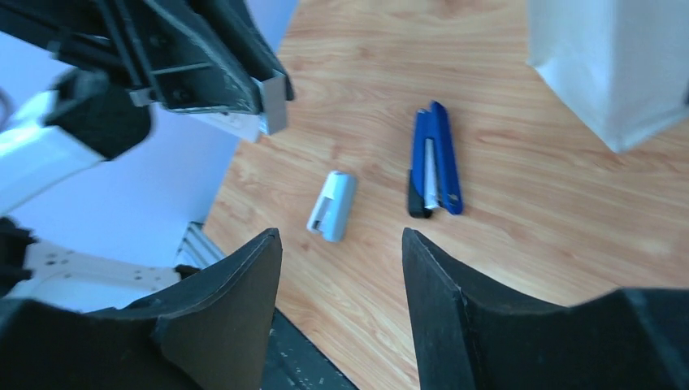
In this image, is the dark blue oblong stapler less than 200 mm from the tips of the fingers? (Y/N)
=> N.
